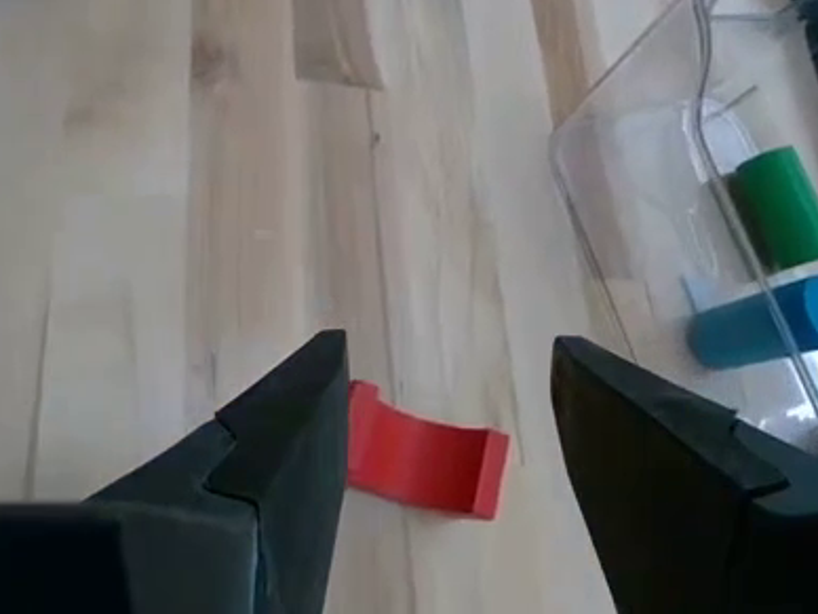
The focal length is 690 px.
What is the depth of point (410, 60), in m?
0.319
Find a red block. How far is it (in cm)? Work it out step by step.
Pixel: (426, 463)
Edges: (404, 503), (431, 423)
Size in the image = √((431 - 404)² + (503 - 423)²) = 84 px
True size ≈ 2.9 cm
Distance from the camera = focal length × true size / size in the image = 690 × 2.9 / 84 = 23.8 cm
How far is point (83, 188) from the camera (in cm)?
23.9
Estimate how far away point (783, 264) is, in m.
0.358
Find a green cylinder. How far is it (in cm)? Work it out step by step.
Pixel: (791, 231)
Edges: (755, 156), (806, 262)
Size in the image = √((806 - 755)² + (262 - 156)²) = 118 px
True size ≈ 6.1 cm
Distance from the camera = focal length × true size / size in the image = 690 × 6.1 / 118 = 35.7 cm
